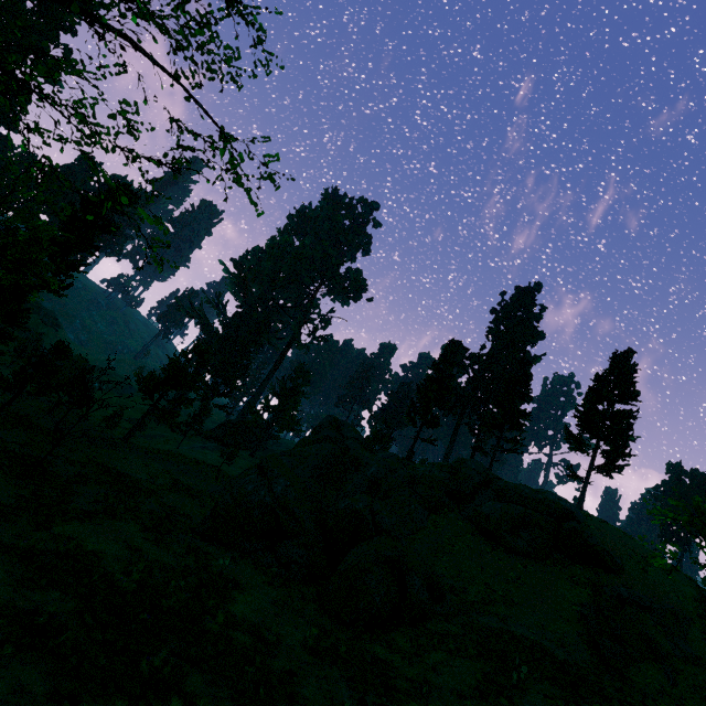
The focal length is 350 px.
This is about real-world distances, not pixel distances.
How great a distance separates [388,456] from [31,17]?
85.9 metres

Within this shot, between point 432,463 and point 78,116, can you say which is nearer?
point 78,116

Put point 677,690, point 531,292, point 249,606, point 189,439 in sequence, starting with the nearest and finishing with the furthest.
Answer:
point 249,606 < point 677,690 < point 189,439 < point 531,292

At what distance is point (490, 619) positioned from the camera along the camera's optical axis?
653 inches

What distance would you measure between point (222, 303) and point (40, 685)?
7606cm

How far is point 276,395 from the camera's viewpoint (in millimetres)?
56906

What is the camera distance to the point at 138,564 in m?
10.4

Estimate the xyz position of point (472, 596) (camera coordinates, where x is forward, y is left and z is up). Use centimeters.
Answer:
(1870, -634, -1289)

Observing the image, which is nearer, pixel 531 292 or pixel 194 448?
pixel 194 448

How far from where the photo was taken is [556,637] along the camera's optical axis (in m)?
16.7

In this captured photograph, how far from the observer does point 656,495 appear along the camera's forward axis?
2778 inches

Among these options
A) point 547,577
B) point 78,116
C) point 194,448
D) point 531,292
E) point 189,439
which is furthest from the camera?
point 531,292

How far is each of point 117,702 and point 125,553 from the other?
696cm

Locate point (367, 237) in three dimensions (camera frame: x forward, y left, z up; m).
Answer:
(78.62, -3.32, 25.68)

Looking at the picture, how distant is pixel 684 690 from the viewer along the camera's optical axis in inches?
595

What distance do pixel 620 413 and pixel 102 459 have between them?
3968cm

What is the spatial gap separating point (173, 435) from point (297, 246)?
4429cm

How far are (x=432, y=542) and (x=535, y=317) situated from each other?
49696 mm

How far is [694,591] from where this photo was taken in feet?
67.2

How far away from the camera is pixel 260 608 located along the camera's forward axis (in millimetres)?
12906

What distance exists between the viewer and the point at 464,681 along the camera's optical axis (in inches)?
464

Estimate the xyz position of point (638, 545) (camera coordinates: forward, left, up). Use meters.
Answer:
(22.73, -18.37, -12.40)

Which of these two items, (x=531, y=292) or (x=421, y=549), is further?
(x=531, y=292)
